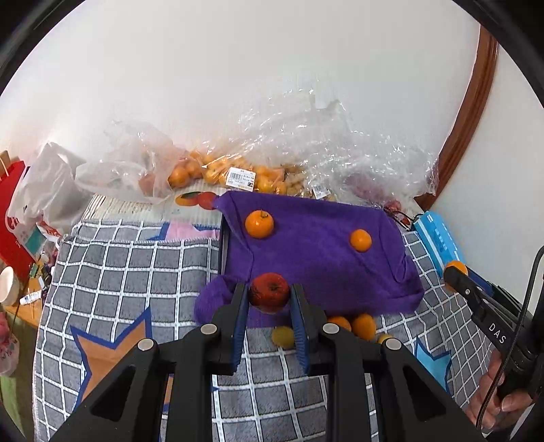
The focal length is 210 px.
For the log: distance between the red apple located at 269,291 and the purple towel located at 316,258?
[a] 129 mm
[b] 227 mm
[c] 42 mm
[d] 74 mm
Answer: [b] 227 mm
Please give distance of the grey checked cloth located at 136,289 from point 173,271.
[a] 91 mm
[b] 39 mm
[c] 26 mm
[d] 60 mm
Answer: [d] 60 mm
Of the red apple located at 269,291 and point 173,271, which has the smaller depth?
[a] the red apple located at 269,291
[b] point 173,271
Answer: [a] the red apple located at 269,291
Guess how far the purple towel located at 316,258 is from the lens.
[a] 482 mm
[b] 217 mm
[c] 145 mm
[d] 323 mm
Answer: [d] 323 mm
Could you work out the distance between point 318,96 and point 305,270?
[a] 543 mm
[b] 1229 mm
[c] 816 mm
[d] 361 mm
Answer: [d] 361 mm
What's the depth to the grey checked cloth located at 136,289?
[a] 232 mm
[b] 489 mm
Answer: [a] 232 mm
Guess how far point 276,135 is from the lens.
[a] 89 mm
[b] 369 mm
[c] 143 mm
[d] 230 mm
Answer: [b] 369 mm
